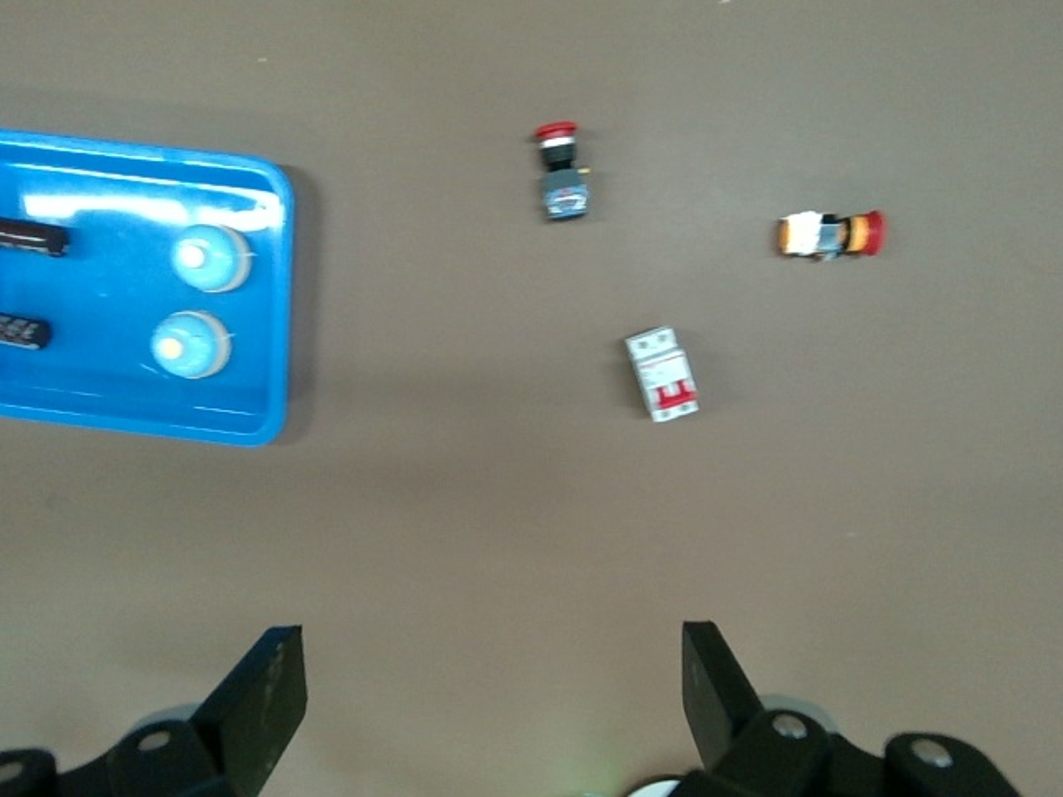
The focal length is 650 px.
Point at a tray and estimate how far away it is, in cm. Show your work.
Pixel: (127, 200)
Opposite edges: (126, 431), (156, 147)
Span in pixels = sqrt((156 - 126)^2 + (431 - 147)^2) = 286 px
Real span: about 26.4 cm
Distance = focal length * real span / span in pixels = 650 * 26.4 / 286 = 60.0 cm
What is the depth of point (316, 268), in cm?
60.1
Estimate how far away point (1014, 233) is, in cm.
55.6
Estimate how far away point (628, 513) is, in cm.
62.6
